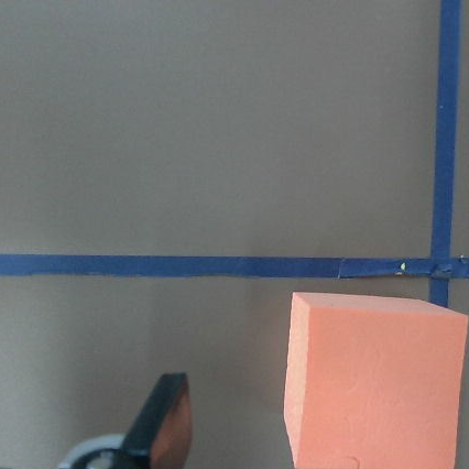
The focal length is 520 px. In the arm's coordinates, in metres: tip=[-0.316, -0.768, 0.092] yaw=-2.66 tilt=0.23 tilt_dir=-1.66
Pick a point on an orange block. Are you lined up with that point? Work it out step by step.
Orange block: at (375, 366)
Spot straight below the gripper: (327, 366)
Offset right in the picture ≈ 0.018 m
Offset up in the picture ≈ 0.000 m
Picture right, in the arm's axes = (cos(yaw), sin(yaw)) = (cos(-2.66), sin(-2.66)) = (-0.886, -0.463)
Picture up, in the arm's axes = (-sin(yaw), cos(yaw)) = (0.463, -0.886)
Move = offset right × picture right + offset up × picture up = 0.018 × (-0.886, -0.463) + 0.000 × (0.463, -0.886) = (-0.016, -0.008) m
New position = tip + move = (-0.316, -0.768) + (-0.016, -0.008) = (-0.332, -0.776) m
Length of the move = √((-0.016)² + (-0.008)²) = 0.018 m
Lined up (within 0.02 m)? 0.018 < 0.02, so yes
